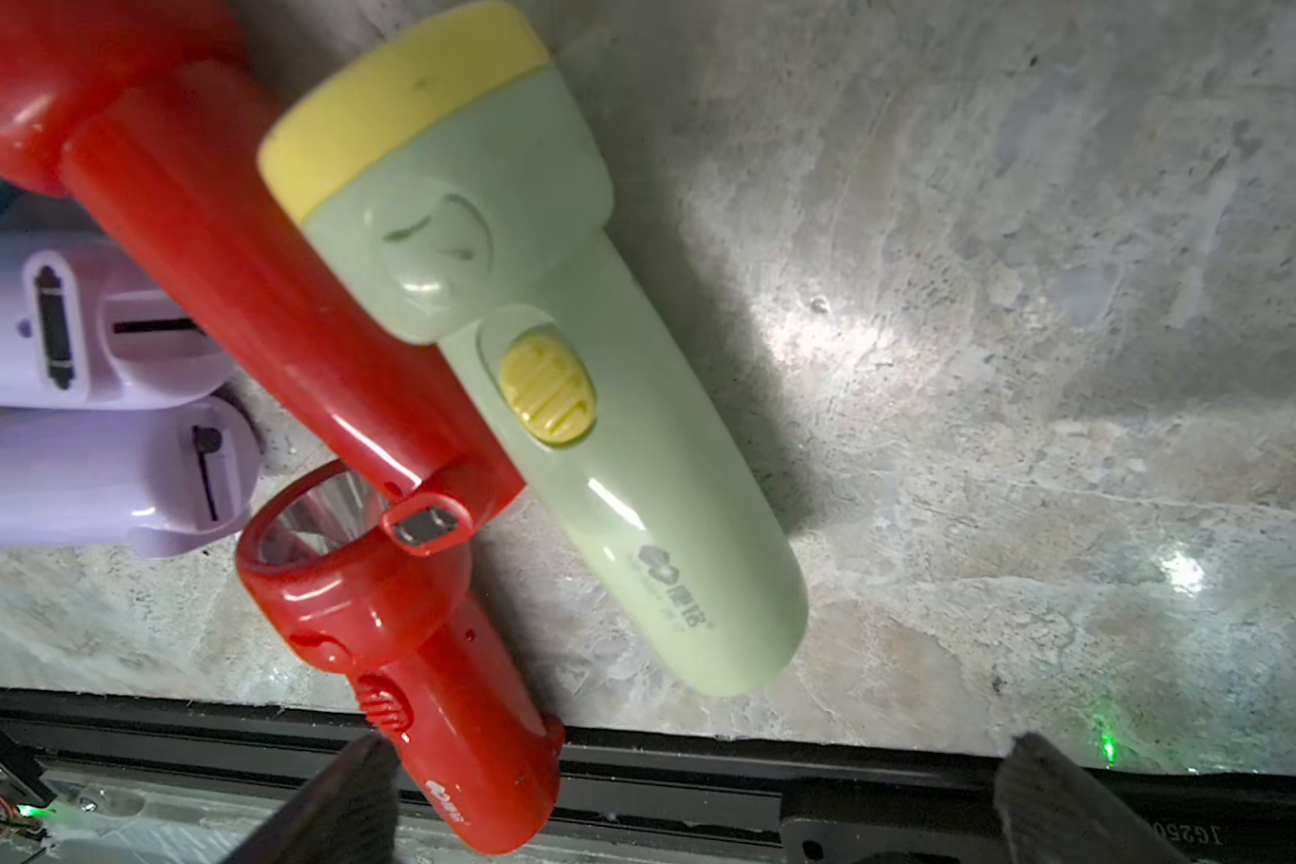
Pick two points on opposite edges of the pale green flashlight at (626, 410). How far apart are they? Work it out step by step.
Actual size ≈ 11.4 cm
Endpoints: (362, 58), (800, 641)
Size in the image = √((800 - 362)² + (641 - 58)²) = 729 px
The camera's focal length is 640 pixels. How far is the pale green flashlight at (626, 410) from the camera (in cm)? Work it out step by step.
Distance from the camera = focal length × actual size / size in the image = 640 × 11.4 / 729 = 10.0 cm
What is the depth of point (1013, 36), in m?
0.103
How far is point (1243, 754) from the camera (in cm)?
15.9
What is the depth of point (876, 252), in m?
0.123
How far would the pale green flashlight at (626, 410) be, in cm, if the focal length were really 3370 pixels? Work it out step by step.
Distance from the camera = focal length × actual size / size in the image = 3370 × 11.4 / 729 = 52.7 cm
